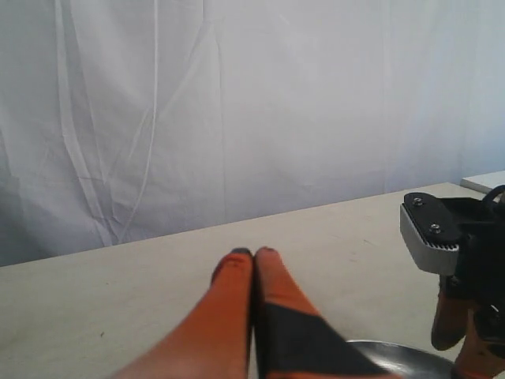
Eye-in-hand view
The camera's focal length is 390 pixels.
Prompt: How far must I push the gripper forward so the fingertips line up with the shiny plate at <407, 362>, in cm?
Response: approx. 22.6 centimetres

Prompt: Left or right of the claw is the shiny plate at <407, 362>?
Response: right

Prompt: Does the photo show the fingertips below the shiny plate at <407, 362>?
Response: no

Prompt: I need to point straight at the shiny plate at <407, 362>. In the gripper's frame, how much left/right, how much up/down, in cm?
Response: right by 16.7 centimetres and down by 27.2 centimetres

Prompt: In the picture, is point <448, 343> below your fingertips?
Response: yes

